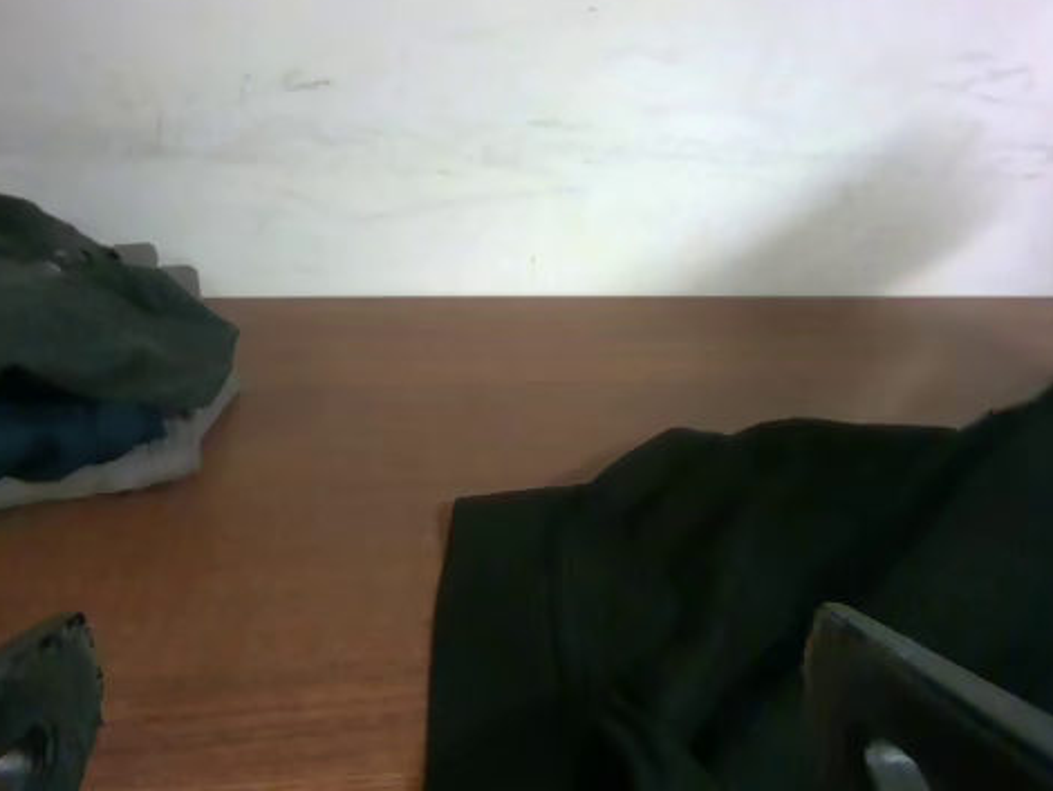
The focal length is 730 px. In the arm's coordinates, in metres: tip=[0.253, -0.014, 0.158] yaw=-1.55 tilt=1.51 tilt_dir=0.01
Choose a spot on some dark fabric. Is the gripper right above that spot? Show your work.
Dark fabric: at (637, 585)
Spot straight below the gripper: below the image
Error right in the image: about 0.094 m
Error up in the image: about 0.188 m
Image right, in the arm's axes = (cos(yaw), sin(yaw)) = (cos(-1.55), sin(-1.55)) = (0.021, -1.000)
Image up, in the arm's axes = (-sin(yaw), cos(yaw)) = (1.000, 0.021)
Move = error right * image right + error up * image up = 0.094 * (0.021, -1.000) + 0.188 * (1.000, 0.021) = (0.190, -0.090) m
Target = tip + move = (0.253, -0.014) + (0.190, -0.090) = (0.443, -0.104) m
Distance to move = sqrt(0.190^2 + (-0.090)^2) = 0.210 m
Lined up (within 0.02 m)? 0.210 >= 0.02, so no
